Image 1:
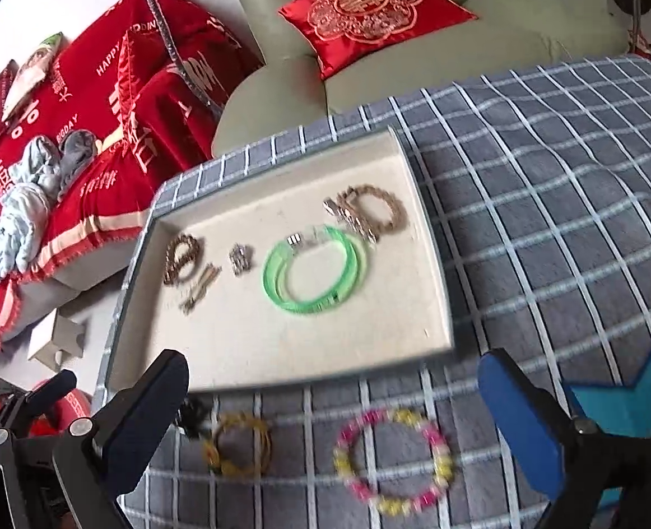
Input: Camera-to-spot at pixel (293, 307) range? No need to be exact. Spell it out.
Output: Twenty-five centimetres.
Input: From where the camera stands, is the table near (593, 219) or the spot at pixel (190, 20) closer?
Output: The table near (593, 219).
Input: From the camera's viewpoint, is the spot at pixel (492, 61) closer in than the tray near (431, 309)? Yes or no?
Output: No.
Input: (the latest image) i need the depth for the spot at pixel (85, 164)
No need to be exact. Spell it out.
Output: One hundred fifteen centimetres.
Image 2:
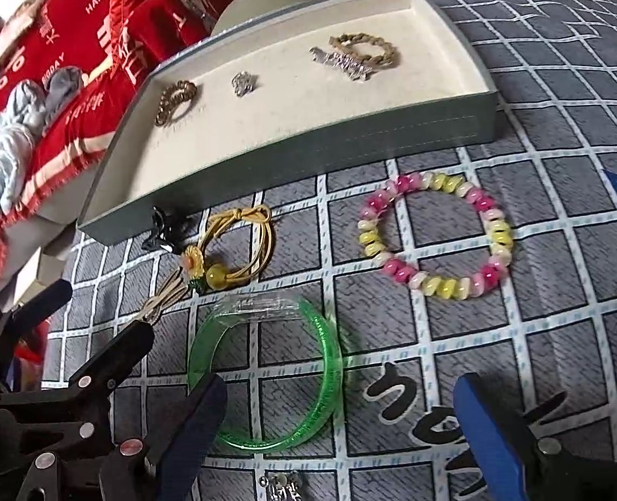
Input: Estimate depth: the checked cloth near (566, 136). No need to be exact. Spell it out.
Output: Fourteen centimetres.
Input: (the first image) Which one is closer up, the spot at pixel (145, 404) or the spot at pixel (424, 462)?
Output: The spot at pixel (145, 404).
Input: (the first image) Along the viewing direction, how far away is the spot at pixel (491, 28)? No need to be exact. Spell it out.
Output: Fifty-six centimetres.
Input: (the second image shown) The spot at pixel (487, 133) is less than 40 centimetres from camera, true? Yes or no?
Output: Yes.
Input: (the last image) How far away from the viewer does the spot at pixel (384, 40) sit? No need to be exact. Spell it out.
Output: Twenty-two centimetres.
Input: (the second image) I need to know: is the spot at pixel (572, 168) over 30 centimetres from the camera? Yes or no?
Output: No.
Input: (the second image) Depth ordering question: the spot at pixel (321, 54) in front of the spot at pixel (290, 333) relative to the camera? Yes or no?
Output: No.
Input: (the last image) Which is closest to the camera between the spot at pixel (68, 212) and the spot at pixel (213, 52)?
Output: The spot at pixel (213, 52).
